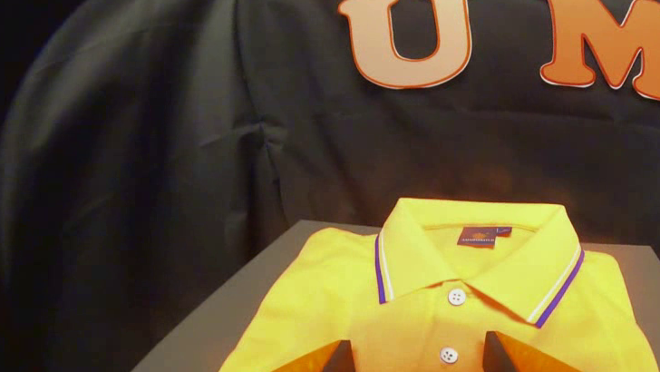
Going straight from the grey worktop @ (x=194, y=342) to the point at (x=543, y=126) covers 701 millimeters.
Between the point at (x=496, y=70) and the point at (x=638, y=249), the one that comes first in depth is the point at (x=638, y=249).
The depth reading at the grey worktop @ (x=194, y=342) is 190 millimeters.
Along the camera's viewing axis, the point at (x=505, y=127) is 550 millimeters out.
